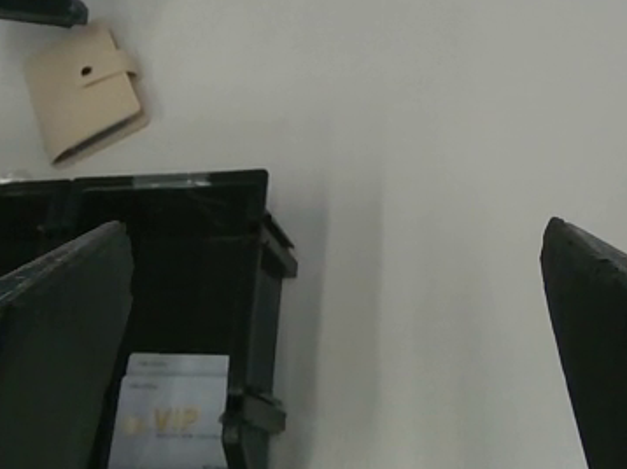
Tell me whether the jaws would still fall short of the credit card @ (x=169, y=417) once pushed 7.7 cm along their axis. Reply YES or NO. NO
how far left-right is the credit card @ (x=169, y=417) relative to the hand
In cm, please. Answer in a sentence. The lateral offset of the credit card @ (x=169, y=417) from the gripper fingertips is 10.5 cm left.
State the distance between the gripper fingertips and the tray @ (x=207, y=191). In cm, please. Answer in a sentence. The straight-line distance between the gripper tips and the tray @ (x=207, y=191) is 25.2 cm.
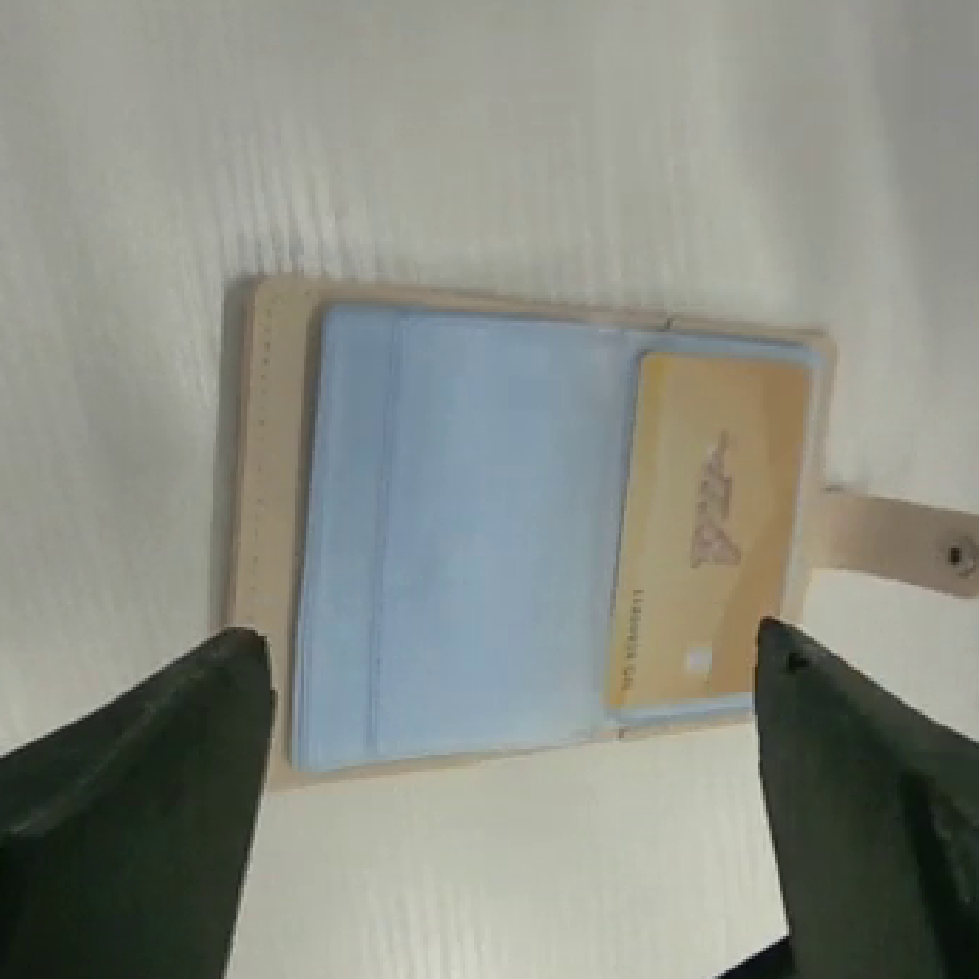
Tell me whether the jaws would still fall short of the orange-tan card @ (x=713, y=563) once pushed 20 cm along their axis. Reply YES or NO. NO
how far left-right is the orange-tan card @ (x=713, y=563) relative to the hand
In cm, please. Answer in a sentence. The lateral offset of the orange-tan card @ (x=713, y=563) from the gripper fingertips is 5.1 cm right.
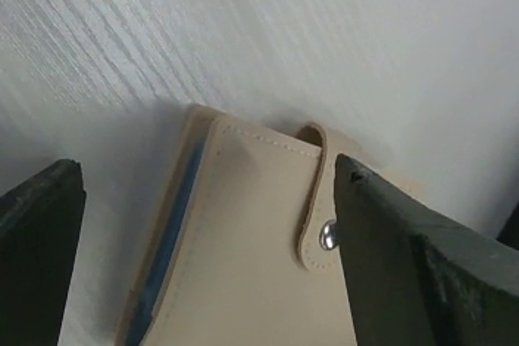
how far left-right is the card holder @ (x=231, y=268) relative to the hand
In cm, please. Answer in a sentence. The lateral offset of the card holder from the gripper fingertips is 0.8 cm right.
